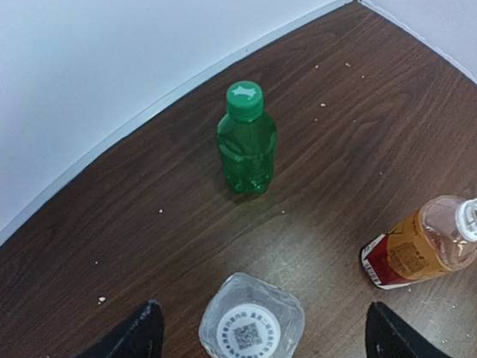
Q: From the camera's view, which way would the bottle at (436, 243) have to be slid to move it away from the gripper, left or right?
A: right
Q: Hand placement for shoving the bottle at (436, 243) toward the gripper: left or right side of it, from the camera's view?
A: right
